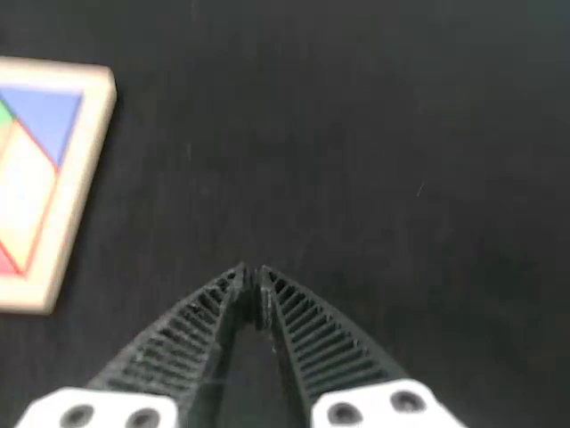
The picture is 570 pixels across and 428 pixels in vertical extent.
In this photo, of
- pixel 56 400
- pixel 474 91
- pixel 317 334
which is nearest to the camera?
pixel 56 400

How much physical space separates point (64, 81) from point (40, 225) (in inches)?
2.87

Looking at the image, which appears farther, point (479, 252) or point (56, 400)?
point (479, 252)

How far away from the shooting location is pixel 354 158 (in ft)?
0.650

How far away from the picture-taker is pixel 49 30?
0.208 meters

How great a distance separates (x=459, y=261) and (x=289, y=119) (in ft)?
0.342

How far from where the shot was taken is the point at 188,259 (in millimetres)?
171

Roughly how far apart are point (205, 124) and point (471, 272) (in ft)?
0.463

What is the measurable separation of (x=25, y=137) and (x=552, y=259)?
24.6 centimetres

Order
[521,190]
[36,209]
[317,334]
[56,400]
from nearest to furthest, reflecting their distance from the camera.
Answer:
[56,400], [317,334], [36,209], [521,190]

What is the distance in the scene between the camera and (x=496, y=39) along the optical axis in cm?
23.9

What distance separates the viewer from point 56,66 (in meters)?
0.199

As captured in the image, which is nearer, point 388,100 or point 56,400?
point 56,400

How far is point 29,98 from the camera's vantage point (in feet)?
0.617

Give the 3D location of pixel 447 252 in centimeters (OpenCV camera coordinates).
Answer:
(7.6, 2.0, 18.4)

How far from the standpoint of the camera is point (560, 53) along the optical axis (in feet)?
0.789

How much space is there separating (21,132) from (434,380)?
0.676 feet

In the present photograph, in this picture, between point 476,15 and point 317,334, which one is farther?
point 476,15

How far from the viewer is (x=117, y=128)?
0.191 meters

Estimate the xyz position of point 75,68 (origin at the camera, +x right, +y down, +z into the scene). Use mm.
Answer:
(-101, -69, 200)

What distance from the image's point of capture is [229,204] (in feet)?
0.598

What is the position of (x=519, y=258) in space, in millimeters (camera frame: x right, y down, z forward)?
(110, 23, 186)

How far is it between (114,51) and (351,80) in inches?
4.86
